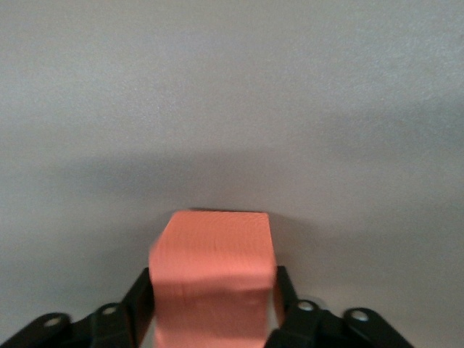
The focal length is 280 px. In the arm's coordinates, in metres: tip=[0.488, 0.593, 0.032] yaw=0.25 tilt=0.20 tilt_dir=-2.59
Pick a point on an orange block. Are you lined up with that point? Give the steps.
Orange block: at (214, 280)
Where the gripper would land: (215, 277)
Error right in the image ≈ 0.008 m
Error up in the image ≈ 0.015 m
Image right, in the arm's axes = (cos(yaw), sin(yaw)) = (cos(0.25), sin(0.25)) = (0.969, 0.247)
Image up, in the arm's axes = (-sin(yaw), cos(yaw)) = (-0.247, 0.969)
Move = error right * image right + error up * image up = 0.008 * (0.969, 0.247) + 0.015 * (-0.247, 0.969) = (0.004, 0.017) m
Target = tip + move = (0.488, 0.593) + (0.004, 0.017) = (0.492, 0.610) m
Distance to move = sqrt(0.004^2 + 0.017^2) = 0.017 m
Lined up (within 0.02 m)? 0.017 < 0.02, so yes
